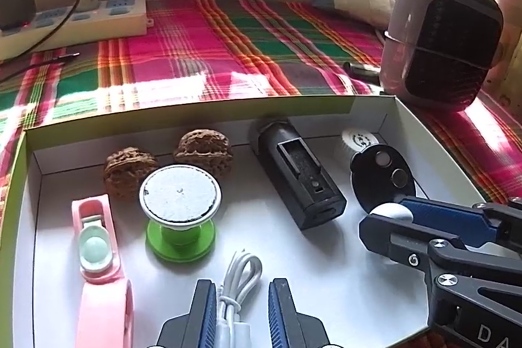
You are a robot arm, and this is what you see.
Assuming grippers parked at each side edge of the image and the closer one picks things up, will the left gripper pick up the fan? no
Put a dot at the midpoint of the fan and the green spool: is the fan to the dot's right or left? right
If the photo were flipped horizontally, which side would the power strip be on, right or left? right
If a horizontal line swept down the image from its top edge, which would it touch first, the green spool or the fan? the fan
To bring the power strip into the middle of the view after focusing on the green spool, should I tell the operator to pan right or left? left
